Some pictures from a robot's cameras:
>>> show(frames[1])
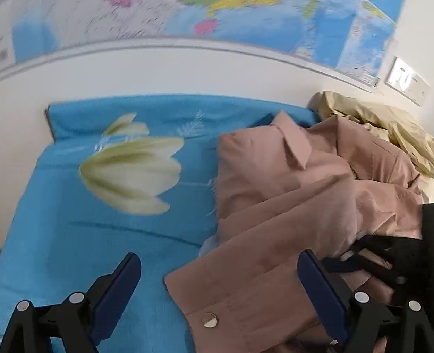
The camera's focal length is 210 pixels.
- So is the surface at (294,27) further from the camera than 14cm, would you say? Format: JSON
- {"result": true}
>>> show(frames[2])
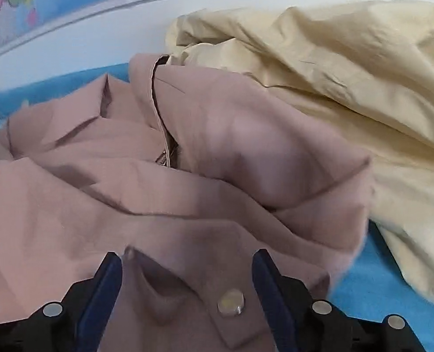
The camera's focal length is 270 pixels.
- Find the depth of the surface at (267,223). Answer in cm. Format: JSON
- {"result_cm": 16.0}
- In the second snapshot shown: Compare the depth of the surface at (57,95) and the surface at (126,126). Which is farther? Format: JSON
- {"result": "surface at (57,95)"}
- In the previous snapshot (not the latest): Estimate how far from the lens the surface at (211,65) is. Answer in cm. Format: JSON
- {"result_cm": 35.1}
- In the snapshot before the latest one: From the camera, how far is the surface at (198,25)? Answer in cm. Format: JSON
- {"result_cm": 29.1}
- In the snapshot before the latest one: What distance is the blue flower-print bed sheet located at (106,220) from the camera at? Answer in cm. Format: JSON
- {"result_cm": 23.5}
